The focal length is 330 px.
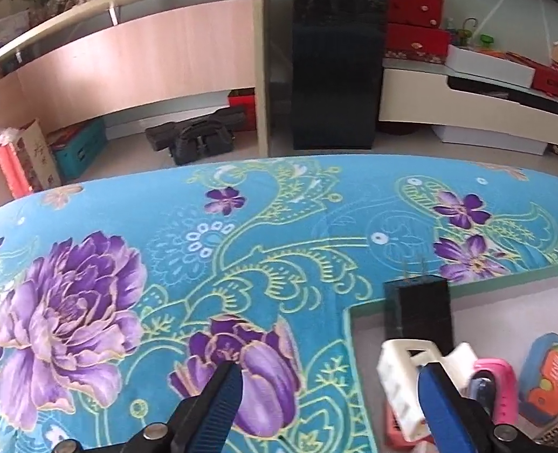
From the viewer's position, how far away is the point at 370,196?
0.33 metres

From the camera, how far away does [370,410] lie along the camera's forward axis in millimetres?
175

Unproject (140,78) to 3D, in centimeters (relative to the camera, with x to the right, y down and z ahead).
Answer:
(-60.8, -65.1, 124.8)

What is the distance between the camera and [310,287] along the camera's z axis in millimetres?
256

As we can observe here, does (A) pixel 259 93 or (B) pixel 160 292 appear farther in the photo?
(A) pixel 259 93

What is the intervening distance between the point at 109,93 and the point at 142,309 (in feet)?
4.58

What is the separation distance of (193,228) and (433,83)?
1.19m

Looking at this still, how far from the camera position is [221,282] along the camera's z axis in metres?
0.27

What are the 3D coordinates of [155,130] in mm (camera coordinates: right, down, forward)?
(-502, -394, 1232)

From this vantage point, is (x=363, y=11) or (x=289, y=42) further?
(x=289, y=42)

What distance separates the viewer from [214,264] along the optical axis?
27.8cm

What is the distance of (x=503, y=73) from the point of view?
3.565 ft

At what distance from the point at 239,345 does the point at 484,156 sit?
1483mm

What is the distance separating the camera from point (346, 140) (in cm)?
126.8

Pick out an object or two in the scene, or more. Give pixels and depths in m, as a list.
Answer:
- cream clip (401, 378): 0.144 m
- pink watch (494, 383): 0.113 m

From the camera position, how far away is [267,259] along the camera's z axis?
278 millimetres

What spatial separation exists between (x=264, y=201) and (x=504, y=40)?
68.75 inches
